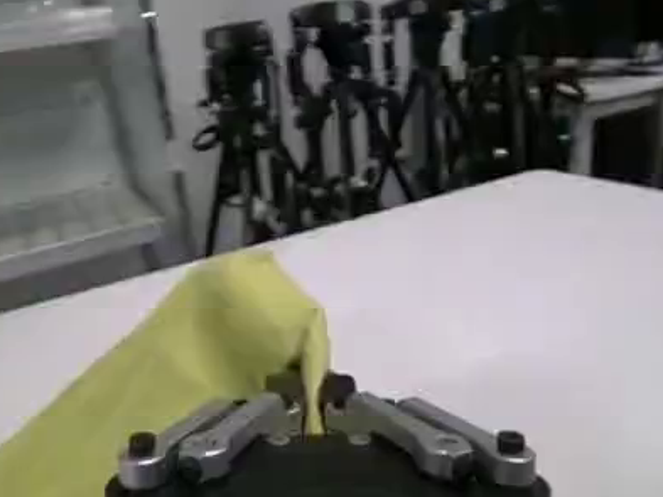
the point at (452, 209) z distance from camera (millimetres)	720
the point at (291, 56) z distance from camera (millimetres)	1212
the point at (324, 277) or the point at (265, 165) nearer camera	point at (324, 277)
